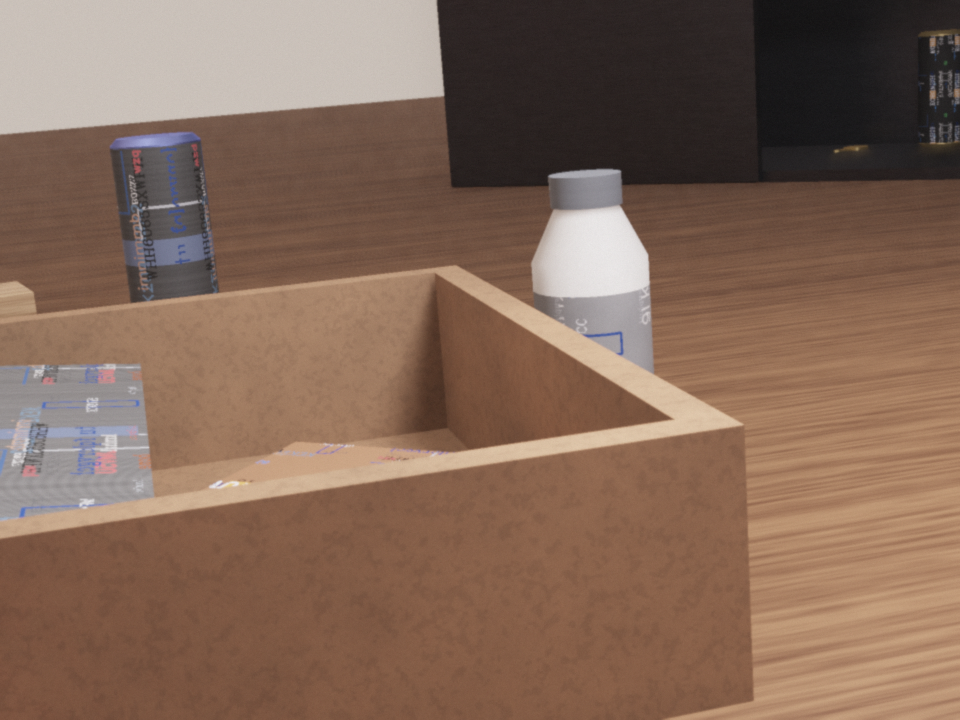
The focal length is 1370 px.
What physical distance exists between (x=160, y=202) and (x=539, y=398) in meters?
0.399

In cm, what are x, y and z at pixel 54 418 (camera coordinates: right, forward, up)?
(-14.4, 46.5, -2.0)

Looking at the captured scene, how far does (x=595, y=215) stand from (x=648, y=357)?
0.064 metres

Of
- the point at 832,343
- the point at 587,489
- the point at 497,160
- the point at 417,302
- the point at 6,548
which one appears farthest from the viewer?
the point at 497,160

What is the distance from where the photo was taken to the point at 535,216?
1378 mm

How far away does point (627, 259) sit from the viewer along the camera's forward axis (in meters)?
0.556

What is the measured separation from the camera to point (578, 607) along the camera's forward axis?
33.9cm

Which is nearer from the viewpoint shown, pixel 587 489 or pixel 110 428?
pixel 587 489

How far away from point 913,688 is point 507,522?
0.392 feet

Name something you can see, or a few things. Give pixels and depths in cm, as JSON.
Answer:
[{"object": "can", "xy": [164, 216], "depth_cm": 79.8}]

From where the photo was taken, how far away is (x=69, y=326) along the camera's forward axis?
22.58 inches

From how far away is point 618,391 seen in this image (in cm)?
39.0

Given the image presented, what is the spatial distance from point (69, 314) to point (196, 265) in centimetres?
24.0

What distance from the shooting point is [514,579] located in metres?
0.333

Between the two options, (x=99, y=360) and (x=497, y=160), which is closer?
(x=99, y=360)

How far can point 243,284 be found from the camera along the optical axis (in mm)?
1097

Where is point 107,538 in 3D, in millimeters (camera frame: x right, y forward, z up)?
(-83, 305, -40)

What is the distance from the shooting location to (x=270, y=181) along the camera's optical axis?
2.018m
